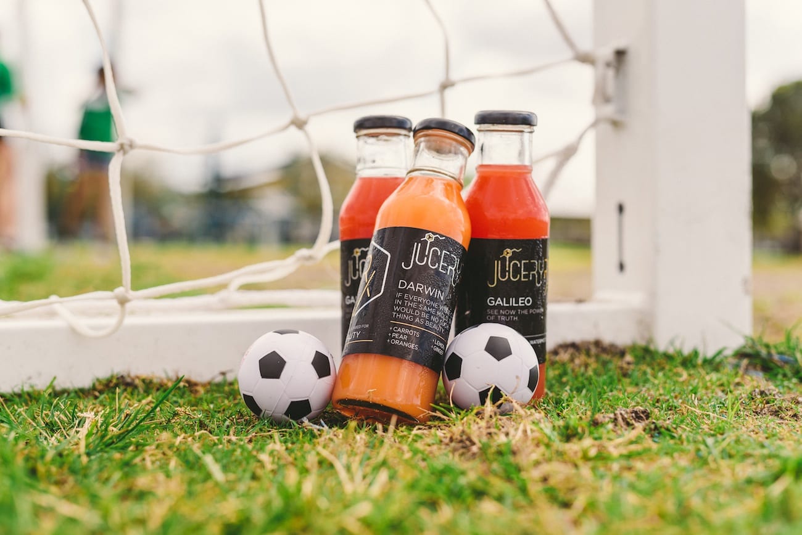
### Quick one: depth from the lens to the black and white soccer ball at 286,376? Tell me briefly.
62.4 centimeters from the camera.

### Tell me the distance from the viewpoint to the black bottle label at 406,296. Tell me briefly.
The black bottle label at 406,296 sits about 61.1 centimeters away.

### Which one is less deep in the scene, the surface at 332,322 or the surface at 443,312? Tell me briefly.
It looks like the surface at 443,312 is nearer.

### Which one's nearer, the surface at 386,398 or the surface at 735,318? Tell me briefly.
The nearer one is the surface at 386,398.

